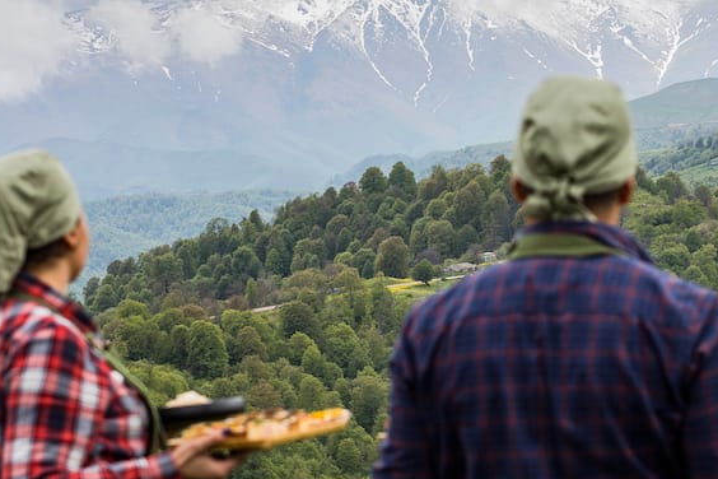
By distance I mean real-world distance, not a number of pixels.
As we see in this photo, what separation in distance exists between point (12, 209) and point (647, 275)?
2.45m

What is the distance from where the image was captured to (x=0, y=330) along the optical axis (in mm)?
4957

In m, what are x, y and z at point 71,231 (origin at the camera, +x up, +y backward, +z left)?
(0.03, -5.15, 1.15)

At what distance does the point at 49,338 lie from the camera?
482 cm

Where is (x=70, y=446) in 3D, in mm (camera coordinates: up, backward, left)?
(-773, -4782, 1074)

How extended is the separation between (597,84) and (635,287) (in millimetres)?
735

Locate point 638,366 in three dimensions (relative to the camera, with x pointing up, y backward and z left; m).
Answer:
(-0.42, -4.18, -0.93)

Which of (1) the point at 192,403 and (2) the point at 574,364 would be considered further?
(1) the point at 192,403

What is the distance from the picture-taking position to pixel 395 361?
473 cm

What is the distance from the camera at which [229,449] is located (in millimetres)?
5000

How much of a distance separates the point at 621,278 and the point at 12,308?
2.36 meters

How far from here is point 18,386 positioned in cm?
479

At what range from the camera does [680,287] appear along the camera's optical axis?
4285mm

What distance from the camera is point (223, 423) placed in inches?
205

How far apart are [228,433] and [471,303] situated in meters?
1.18

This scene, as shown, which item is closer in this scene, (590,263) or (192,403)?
(590,263)

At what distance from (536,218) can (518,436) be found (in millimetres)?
767

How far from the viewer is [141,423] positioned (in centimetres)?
505

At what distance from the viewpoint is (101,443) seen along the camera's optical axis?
192 inches

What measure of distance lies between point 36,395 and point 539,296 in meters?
1.91
